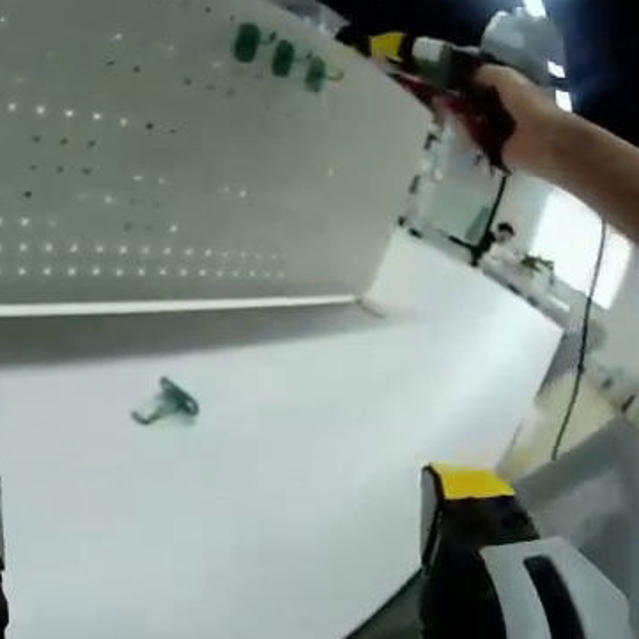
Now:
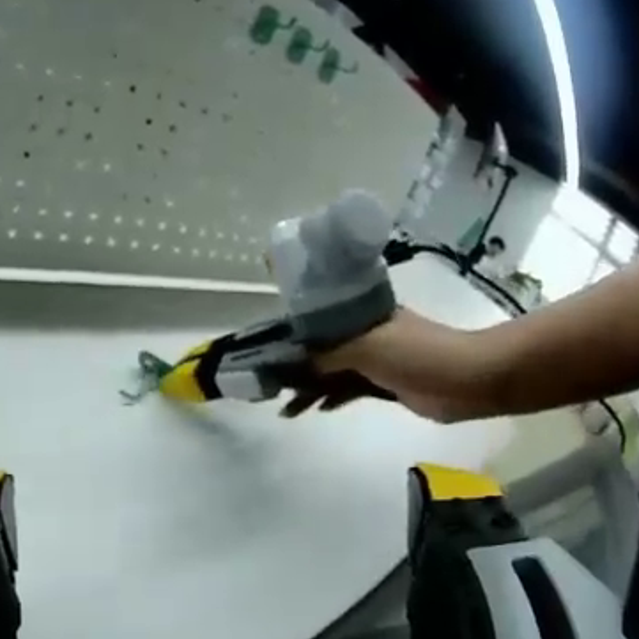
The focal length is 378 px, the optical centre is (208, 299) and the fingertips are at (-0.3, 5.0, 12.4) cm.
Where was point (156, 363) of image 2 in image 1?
[170, 386]
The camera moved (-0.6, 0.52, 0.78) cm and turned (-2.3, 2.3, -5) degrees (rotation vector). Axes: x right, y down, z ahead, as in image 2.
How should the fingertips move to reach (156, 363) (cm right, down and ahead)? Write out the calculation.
Same point in image 1: (170, 386)
Lens distortion: small
With the camera's turn undone = (170, 386) rotated by (2.3, -2.3, 5) degrees = (148, 366)
Shift in x = 148 - 156 = -8 px, too small to triangulate
Estimated depth ≈ 29.9 cm
Right of the camera ≈ -4.2 cm
Down from the camera ≈ 5.2 cm
Offset = (right, down, depth) - fingertips = (-4.2, 5.2, 29.9) - (-0.3, 5.0, 12.4) = (-3.9, 0.2, 17.5) cm
Would the fingertips close on that exact spot? no
